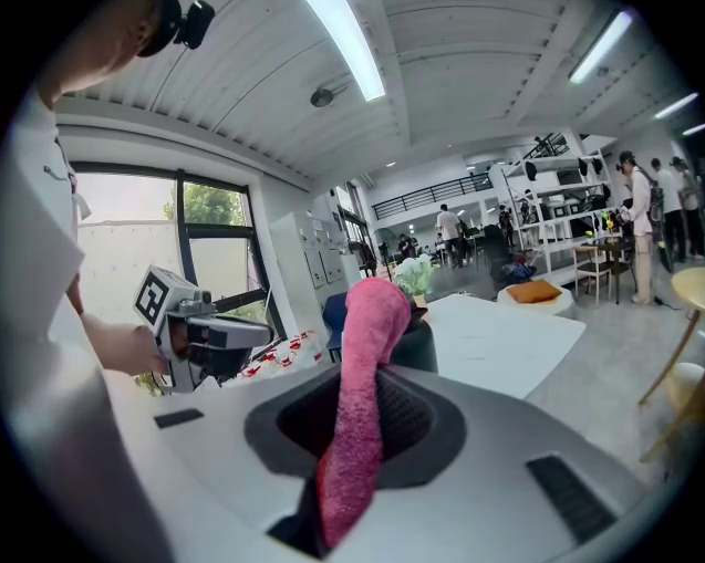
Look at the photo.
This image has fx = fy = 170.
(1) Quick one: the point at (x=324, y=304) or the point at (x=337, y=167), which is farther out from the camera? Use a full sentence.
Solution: Of the two, the point at (x=337, y=167) and the point at (x=324, y=304), the farther is the point at (x=337, y=167).
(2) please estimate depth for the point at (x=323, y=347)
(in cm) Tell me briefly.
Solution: The camera depth at the point at (x=323, y=347) is 189 cm.
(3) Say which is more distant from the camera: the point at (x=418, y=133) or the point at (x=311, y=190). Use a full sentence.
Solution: Looking at the point at (x=418, y=133) and the point at (x=311, y=190), the one further back is the point at (x=311, y=190).
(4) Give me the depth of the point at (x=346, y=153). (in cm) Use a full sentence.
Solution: From the lens, the point at (x=346, y=153) is about 233 cm away.
